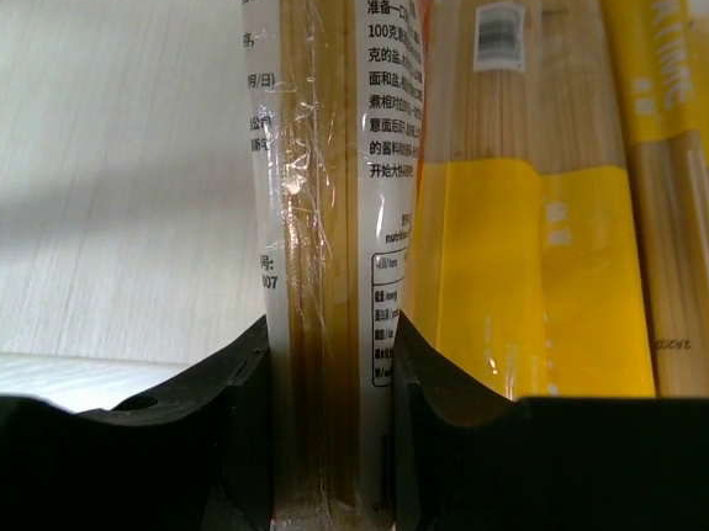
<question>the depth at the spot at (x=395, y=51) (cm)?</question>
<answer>9.5 cm</answer>
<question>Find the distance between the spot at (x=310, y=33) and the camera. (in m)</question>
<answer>0.093 m</answer>
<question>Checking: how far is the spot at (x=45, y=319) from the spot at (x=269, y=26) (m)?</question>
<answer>0.165 m</answer>
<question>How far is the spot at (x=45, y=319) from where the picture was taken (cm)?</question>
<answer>19.6 cm</answer>
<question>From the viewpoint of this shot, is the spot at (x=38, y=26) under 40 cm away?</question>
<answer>yes</answer>
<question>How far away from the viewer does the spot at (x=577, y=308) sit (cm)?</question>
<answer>21.1 cm</answer>
